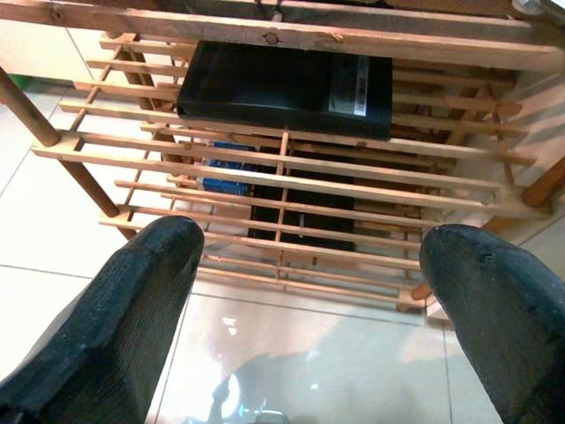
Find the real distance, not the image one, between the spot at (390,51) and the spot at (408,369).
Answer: 67.7 cm.
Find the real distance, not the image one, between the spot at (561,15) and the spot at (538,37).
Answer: 1.7 cm.
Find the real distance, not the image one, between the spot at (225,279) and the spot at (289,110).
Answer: 51.9 cm.
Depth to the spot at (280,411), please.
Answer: 69.6 cm.
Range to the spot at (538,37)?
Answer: 23.8 cm.
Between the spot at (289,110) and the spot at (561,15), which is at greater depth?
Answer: The spot at (289,110).
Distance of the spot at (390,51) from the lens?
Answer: 25.0 cm.
